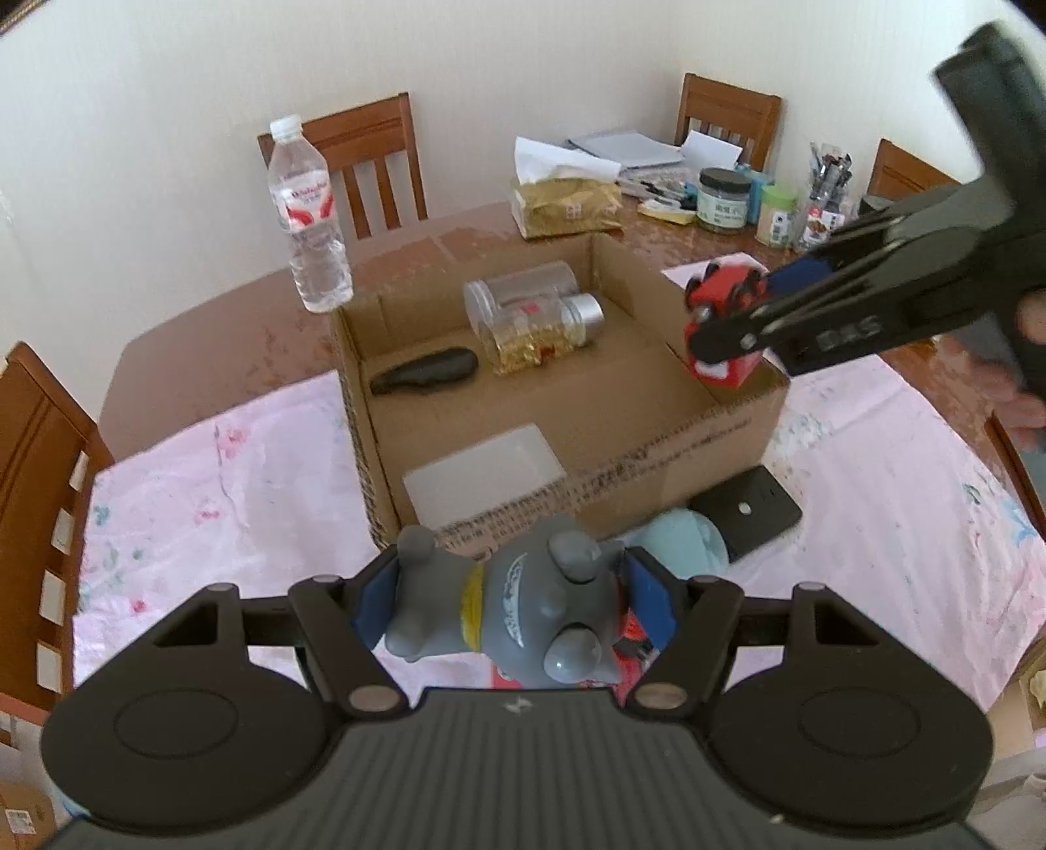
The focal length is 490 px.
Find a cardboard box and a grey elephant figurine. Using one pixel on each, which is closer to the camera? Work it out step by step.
Cardboard box: at (673, 456), depth ≈ 24.8 cm
Grey elephant figurine: at (542, 609), depth ≈ 11.3 cm
Depths: 11.3 < 24.8
Answer: grey elephant figurine
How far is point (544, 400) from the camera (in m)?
0.35
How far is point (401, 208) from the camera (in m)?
1.16
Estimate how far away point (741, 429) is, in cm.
26.2
